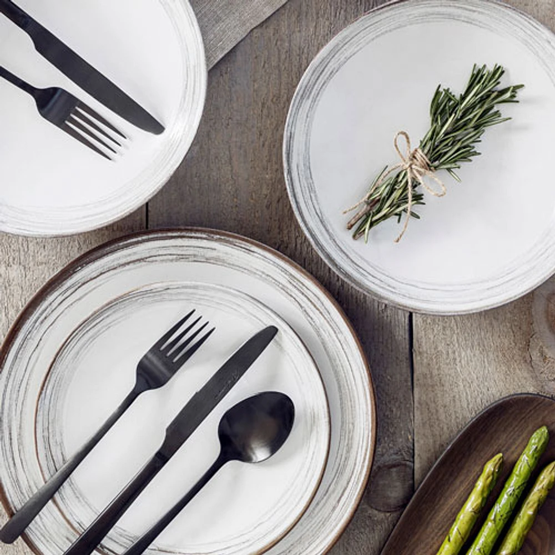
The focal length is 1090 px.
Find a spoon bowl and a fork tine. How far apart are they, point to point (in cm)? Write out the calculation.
Spoon bowl: at (256, 427), depth ~ 80.1 cm
Fork tine: at (87, 131), depth ~ 79.1 cm
Offset across the image ~ 24.8 cm
Depth offset = 80.1 - 79.1 = 1.0 cm
Total distance = sqrt(offset across the image**2 + depth offset**2) = sqrt(24.8**2 + 1.0**2) = 24.8 cm
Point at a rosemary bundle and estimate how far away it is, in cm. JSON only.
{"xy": [435, 149], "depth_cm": 79.9}
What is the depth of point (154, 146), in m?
0.794
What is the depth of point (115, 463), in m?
0.813
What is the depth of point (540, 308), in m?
0.845
